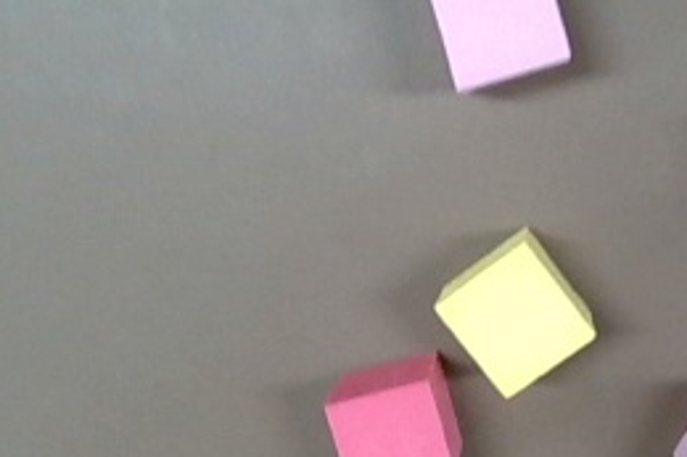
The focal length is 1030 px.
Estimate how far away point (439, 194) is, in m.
0.59
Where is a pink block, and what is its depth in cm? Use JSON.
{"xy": [495, 6], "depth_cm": 50.6}
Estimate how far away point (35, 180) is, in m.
0.59
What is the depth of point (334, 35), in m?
0.57
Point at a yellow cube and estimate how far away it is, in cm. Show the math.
Location: (513, 310)
Endpoints: (477, 262), (553, 366)
Apparent size = sqrt((553 - 477)^2 + (366 - 262)^2) = 129 px
Actual size: about 6.9 cm
Distance = focal length * actual size / apparent size = 1030 * 6.9 / 129 = 55.1 cm
